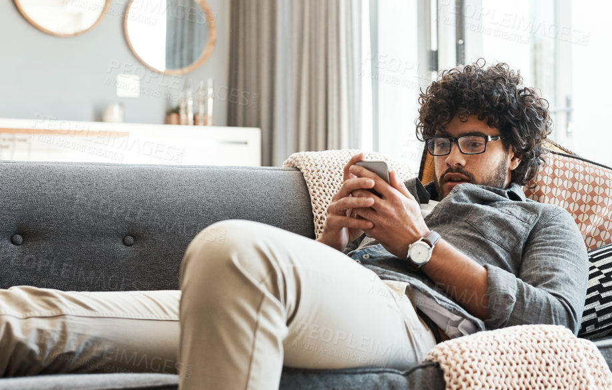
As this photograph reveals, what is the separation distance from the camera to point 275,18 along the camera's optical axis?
5.70m

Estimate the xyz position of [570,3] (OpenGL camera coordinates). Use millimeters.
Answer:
(1246, 906, -4281)

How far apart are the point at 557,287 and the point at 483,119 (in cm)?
44

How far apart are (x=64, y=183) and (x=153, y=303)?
1.72ft

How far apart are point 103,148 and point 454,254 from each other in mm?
4208

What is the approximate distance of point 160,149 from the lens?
5.54 metres

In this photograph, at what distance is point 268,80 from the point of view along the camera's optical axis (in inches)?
228

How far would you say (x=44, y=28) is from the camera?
19.0 ft

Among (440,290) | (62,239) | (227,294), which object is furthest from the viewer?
(62,239)

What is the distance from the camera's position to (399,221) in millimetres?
1505

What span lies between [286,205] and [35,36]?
13.7 ft

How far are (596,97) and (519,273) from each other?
2898mm

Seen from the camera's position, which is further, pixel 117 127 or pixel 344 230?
pixel 117 127

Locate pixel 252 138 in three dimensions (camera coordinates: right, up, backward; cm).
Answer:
(-32, 35, -582)

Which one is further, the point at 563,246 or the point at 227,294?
the point at 563,246

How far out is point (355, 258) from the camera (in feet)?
5.45

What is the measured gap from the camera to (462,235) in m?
1.65

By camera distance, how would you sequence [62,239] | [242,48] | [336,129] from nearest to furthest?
1. [62,239]
2. [336,129]
3. [242,48]

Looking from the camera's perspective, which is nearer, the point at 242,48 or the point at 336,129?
the point at 336,129

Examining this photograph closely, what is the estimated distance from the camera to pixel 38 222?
187 cm

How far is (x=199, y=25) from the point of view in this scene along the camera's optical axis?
6.17 m

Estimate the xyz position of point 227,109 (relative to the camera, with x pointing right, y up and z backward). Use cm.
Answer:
(-51, 57, -630)

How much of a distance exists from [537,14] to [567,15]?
0.14 meters
